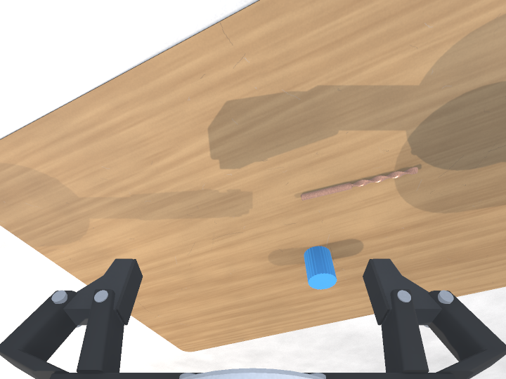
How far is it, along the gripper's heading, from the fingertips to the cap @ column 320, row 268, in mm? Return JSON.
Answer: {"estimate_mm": 32}
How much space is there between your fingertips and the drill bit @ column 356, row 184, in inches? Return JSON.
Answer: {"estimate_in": 2.8}
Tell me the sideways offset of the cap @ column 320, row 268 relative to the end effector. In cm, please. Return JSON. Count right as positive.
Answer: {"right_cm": 4.0}
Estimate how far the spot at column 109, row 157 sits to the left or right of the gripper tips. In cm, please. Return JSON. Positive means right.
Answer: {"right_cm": -7.1}
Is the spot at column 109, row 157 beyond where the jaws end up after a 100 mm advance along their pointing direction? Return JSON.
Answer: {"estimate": false}
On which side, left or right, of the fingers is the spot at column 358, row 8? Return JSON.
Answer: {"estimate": "right"}
